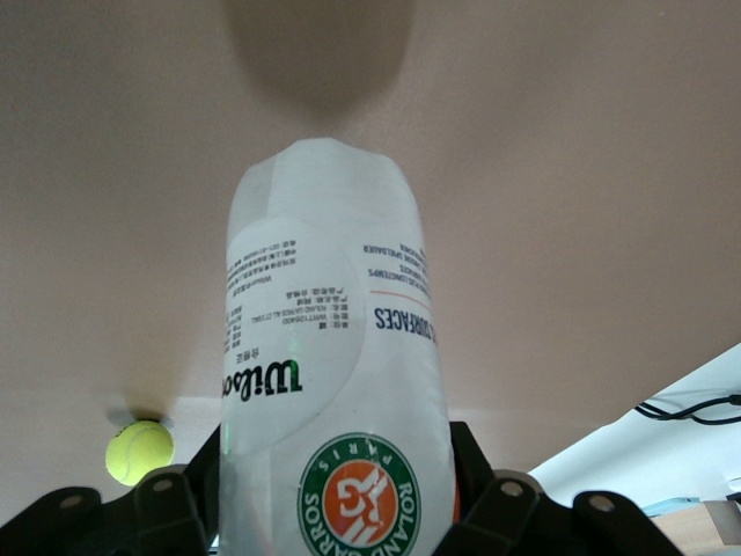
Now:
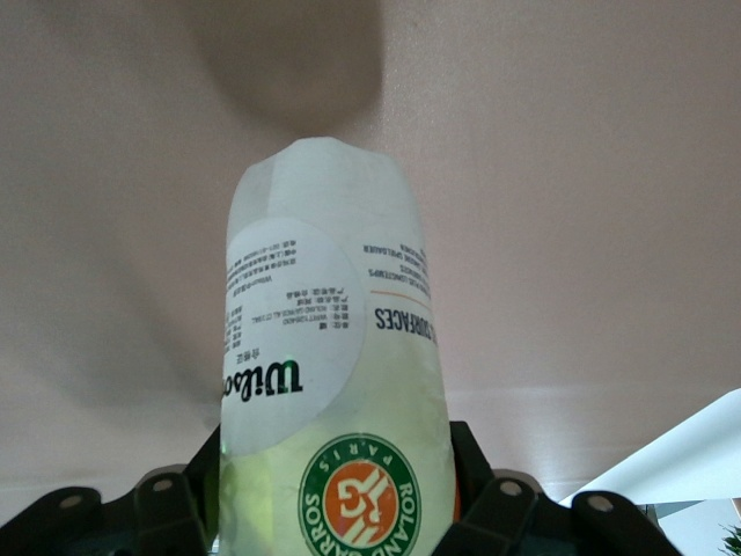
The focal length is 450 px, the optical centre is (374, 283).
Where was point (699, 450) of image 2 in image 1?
[579, 476]
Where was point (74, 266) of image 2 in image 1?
out of view
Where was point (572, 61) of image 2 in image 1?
[461, 135]
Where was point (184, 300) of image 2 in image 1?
[93, 292]
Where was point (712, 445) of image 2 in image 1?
[589, 472]
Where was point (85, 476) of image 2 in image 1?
out of view
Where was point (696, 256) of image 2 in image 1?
[569, 308]
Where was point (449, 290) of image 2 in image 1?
hidden
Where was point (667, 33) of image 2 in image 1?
[536, 127]
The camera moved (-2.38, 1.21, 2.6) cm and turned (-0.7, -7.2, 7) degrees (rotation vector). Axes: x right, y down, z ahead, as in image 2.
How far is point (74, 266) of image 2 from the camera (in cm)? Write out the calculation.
In image 1: out of view, so can't triangulate
Depth ≈ 28.1 cm
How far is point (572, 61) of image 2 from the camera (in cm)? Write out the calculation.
In image 1: (461, 135)
Lens distortion: small
Without the rotation = (461, 135) rotated by (0.7, 7.2, -7) degrees = (502, 111)
Disparity in x = 502 - 572 = -70 px
Pixels from centre = 502 - 374 = 128 px
Depth = (focal length * move right - pixels from centre * move ahead) / disparity = (450 * (-2.38) - 128 * 2.6) / (-70) = (-1071 - 332.8) / (-70) = -1403.8 / (-70) = 20.1 cm
